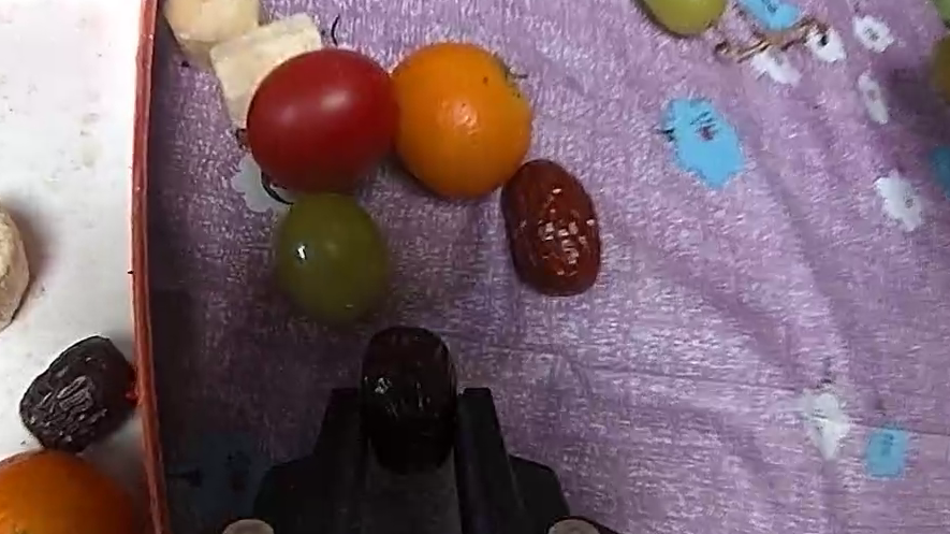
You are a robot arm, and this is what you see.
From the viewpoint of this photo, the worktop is 157 millimetres away.
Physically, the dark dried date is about 28 millimetres in length.
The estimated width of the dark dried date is 17 millimetres.
